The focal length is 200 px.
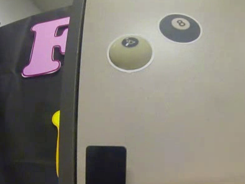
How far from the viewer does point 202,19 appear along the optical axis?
0.20 metres

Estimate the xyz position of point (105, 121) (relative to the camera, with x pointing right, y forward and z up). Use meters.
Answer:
(-0.015, 0.173, -0.029)

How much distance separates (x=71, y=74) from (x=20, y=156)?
550mm

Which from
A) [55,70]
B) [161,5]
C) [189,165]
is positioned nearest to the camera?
[189,165]

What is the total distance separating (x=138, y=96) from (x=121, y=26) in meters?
0.09

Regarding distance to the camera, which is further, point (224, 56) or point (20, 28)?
point (20, 28)

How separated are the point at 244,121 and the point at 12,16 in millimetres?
2390

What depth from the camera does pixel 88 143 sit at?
0.17 m

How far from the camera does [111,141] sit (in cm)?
16.6

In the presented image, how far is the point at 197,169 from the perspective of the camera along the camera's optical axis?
0.486 feet

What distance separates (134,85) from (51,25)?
779mm

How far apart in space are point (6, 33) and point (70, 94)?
0.96 m

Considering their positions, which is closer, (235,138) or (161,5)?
(235,138)

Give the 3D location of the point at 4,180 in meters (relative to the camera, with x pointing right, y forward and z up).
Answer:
(-0.407, 0.553, -0.325)

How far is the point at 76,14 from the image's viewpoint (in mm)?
223

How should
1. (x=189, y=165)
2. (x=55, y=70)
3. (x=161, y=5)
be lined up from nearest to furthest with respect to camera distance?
1. (x=189, y=165)
2. (x=161, y=5)
3. (x=55, y=70)

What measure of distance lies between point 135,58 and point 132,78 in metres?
0.03

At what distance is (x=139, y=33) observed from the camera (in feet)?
0.67

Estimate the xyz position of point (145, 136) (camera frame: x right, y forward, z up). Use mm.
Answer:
(19, 164, -42)

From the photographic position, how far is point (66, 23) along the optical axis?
79.1 centimetres

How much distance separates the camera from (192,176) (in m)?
0.15

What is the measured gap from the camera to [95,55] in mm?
200

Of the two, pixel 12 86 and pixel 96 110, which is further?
pixel 12 86
